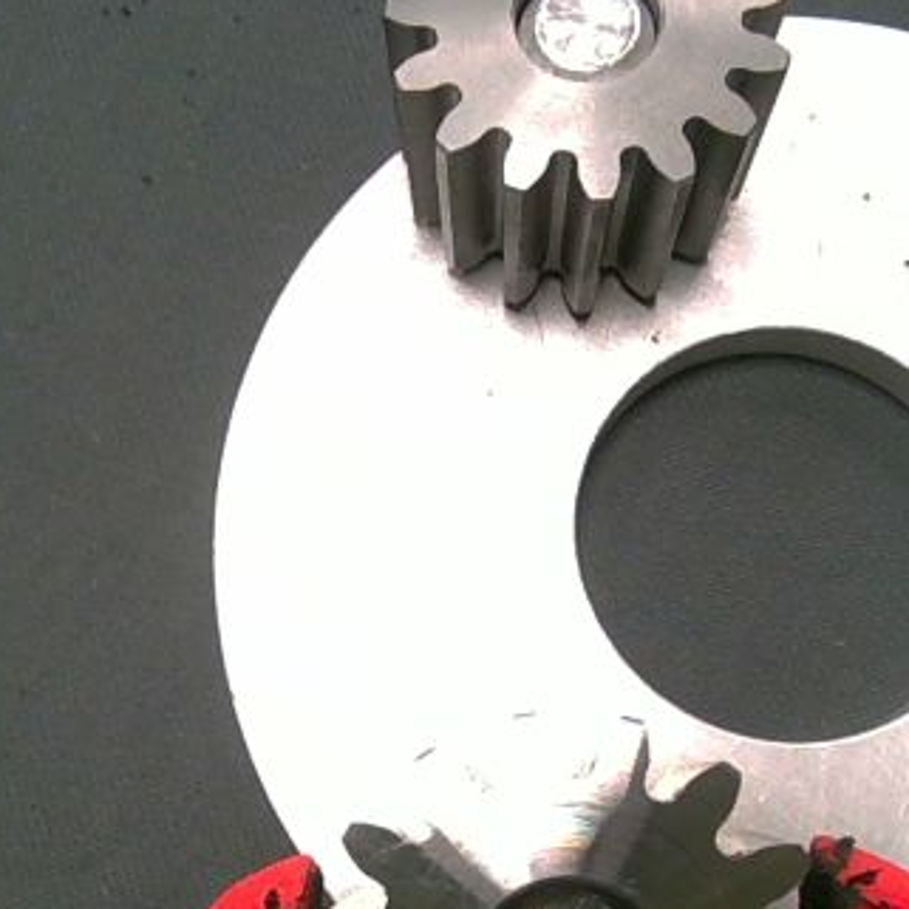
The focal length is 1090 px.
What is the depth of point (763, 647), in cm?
13.5
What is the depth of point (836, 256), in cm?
13.8
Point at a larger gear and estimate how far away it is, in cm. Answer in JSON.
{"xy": [587, 92], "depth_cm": 11.3}
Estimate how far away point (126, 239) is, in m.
0.147
